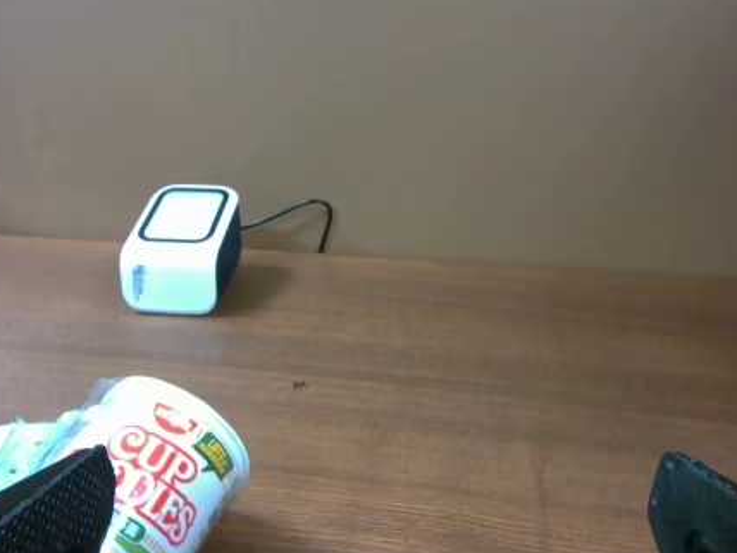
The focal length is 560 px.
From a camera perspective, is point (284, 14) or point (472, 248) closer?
point (284, 14)

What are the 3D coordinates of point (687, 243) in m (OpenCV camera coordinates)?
(0.343, -0.035, 0.588)

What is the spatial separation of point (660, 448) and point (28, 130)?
69.4cm

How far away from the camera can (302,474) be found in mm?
344

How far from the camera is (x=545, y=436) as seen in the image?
0.37 meters

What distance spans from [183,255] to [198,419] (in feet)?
0.85

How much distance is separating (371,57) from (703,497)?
53.1 centimetres

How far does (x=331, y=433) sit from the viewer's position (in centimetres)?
37.7

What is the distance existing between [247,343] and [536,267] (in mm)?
328

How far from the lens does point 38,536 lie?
7.6 cm

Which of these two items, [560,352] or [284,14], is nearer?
[560,352]

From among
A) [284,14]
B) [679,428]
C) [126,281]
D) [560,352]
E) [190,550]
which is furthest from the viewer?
[284,14]

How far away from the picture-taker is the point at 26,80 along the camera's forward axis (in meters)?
0.61

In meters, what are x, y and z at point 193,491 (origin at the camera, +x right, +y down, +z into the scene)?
(-0.078, 0.097, 0.252)

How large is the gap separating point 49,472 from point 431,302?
0.47 m

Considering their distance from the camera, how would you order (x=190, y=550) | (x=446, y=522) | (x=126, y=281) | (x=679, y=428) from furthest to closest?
(x=126, y=281) → (x=679, y=428) → (x=446, y=522) → (x=190, y=550)

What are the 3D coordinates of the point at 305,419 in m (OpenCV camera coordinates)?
(-0.043, 0.099, 0.390)

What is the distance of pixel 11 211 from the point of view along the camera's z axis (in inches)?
26.94

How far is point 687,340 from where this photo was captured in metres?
0.48

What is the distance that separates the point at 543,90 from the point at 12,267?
58.4 centimetres

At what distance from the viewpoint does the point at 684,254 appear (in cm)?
59.3

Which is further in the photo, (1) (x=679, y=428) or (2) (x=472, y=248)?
(2) (x=472, y=248)

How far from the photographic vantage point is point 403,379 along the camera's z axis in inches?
16.98
